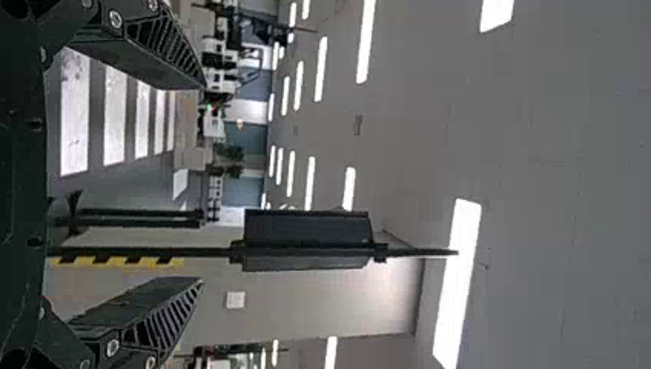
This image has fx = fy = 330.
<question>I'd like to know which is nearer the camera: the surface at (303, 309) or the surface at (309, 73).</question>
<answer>surface at (303, 309)</answer>
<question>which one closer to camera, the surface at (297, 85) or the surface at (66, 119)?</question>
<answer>surface at (66, 119)</answer>
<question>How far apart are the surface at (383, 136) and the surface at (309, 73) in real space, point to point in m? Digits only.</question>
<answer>3.95</answer>
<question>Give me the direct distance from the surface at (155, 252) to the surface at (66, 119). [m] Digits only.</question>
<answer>1.31</answer>
